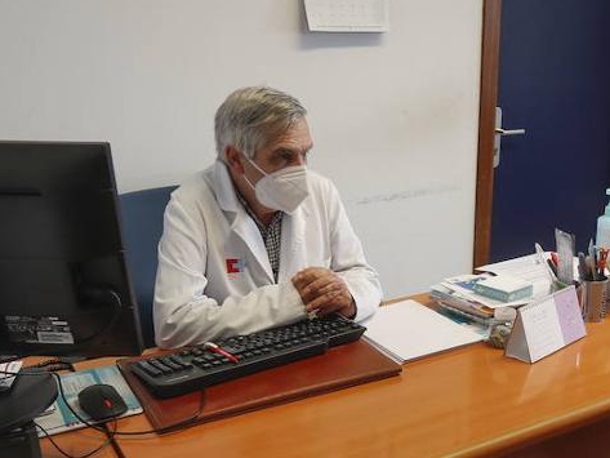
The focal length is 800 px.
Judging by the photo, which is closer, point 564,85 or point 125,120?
point 125,120

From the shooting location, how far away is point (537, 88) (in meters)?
3.26

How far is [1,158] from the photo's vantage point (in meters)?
1.25

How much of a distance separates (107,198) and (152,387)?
0.39 m

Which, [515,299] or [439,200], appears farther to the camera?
[439,200]

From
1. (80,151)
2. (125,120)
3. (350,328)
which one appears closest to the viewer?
(80,151)

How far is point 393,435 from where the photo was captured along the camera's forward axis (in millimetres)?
1343

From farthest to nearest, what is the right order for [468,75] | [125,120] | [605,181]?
1. [605,181]
2. [468,75]
3. [125,120]

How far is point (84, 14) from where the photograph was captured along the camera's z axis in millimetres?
2447

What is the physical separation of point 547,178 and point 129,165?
178 centimetres

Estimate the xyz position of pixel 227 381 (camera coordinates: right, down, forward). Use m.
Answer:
(-0.14, 0.29, 1.53)

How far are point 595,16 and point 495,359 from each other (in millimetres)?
2200

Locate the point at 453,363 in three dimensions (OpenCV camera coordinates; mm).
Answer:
(312, 281, 1632)

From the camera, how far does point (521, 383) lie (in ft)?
4.98

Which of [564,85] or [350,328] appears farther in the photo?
[564,85]

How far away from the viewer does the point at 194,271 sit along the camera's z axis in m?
1.93

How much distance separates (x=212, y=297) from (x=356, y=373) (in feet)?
1.92

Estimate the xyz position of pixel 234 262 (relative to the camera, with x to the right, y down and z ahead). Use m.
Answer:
(-0.16, 0.09, 2.02)

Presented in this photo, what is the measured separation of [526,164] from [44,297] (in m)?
2.48

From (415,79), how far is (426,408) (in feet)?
5.70

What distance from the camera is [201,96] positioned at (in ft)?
8.58

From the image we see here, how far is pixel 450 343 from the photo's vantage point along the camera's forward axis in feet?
5.59

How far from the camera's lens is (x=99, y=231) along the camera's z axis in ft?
4.23
